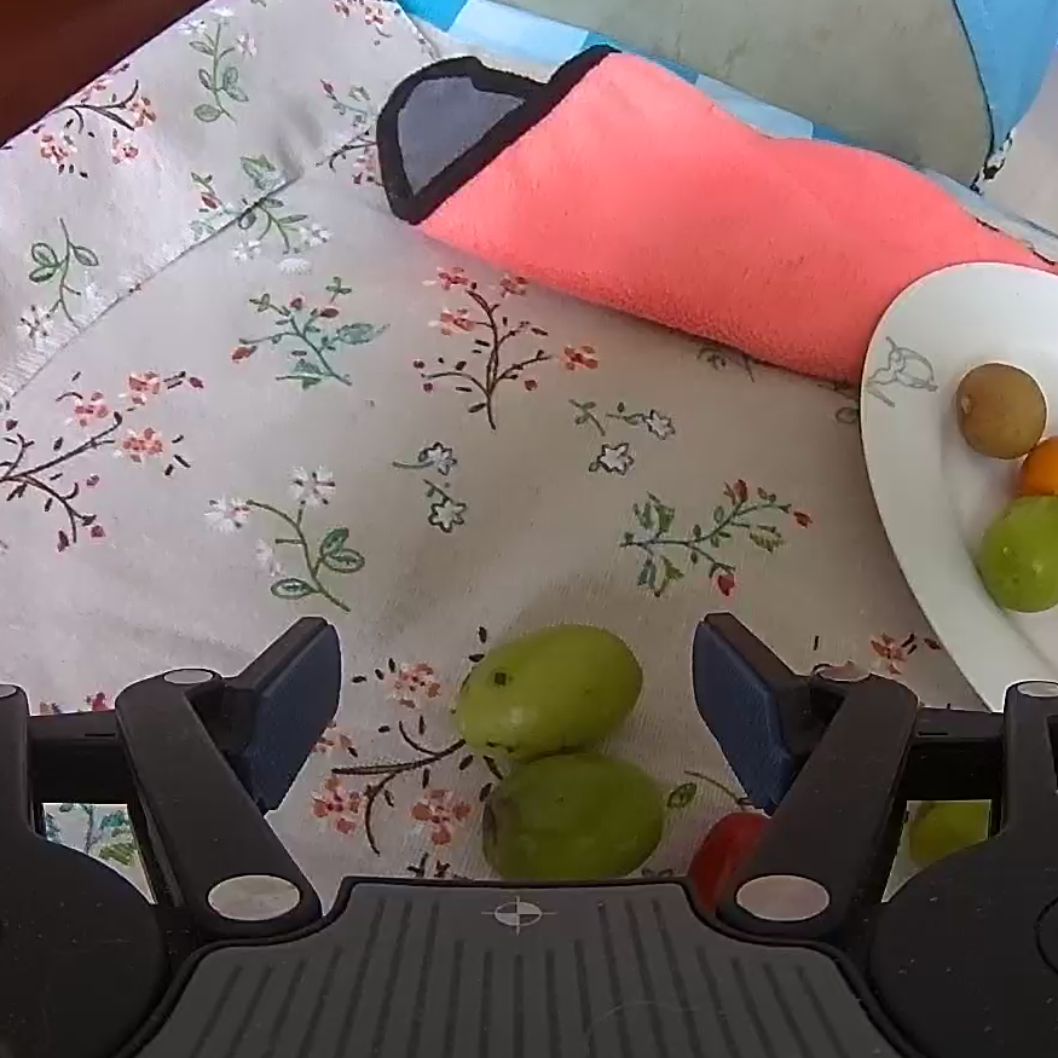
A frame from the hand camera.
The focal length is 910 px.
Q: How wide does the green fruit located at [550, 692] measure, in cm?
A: Approx. 2.5 centimetres
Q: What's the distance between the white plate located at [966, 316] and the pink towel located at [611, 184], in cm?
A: Approx. 12.8 centimetres
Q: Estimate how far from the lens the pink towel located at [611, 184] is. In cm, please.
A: Approx. 27.0 centimetres
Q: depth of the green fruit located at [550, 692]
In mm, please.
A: Approx. 170 millimetres
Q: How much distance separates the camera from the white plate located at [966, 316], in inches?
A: Approx. 10.9 inches
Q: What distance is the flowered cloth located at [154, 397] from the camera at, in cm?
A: Approx. 22.5 centimetres
